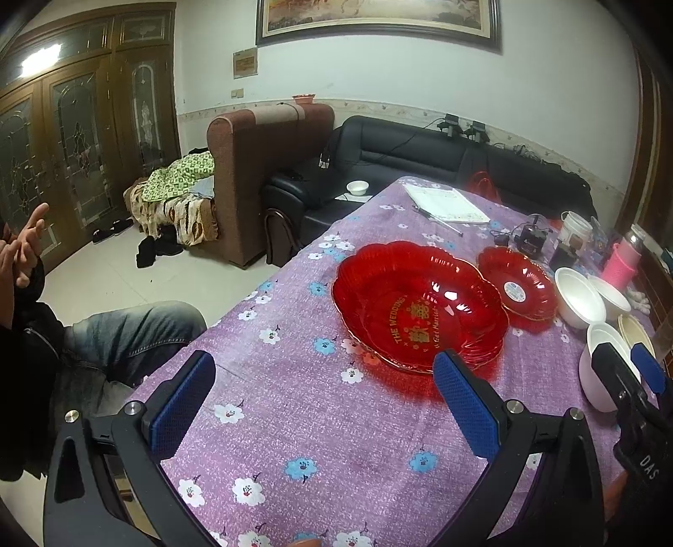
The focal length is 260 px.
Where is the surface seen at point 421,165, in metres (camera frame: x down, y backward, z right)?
(-0.645, -1.353, 0.578)

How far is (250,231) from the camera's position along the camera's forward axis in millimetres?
1441

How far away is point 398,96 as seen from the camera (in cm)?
139.8

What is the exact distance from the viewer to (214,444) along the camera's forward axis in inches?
6.37

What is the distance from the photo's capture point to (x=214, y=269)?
155.3cm

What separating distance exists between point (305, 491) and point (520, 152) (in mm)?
1857

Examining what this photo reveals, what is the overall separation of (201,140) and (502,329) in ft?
10.508

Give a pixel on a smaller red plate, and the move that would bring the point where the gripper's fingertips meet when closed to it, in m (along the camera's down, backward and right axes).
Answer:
(519,285), offset (-0.018, -0.205, 0.322)

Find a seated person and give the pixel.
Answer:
[84, 332]

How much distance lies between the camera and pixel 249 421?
0.185 m

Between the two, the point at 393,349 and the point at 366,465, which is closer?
the point at 366,465

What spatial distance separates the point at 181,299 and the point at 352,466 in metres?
1.450

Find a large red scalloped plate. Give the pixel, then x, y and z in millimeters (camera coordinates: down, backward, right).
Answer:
[421,307], at (40, -304, 121)

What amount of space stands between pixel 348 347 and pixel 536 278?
1.116 feet

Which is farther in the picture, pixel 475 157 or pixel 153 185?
pixel 153 185

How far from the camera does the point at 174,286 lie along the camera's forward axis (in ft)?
4.680

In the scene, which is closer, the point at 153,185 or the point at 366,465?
the point at 366,465

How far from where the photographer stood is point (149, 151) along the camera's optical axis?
2.248m

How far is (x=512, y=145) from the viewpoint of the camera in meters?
1.180

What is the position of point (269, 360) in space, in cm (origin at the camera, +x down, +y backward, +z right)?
(8.1, -23.4, -5.1)
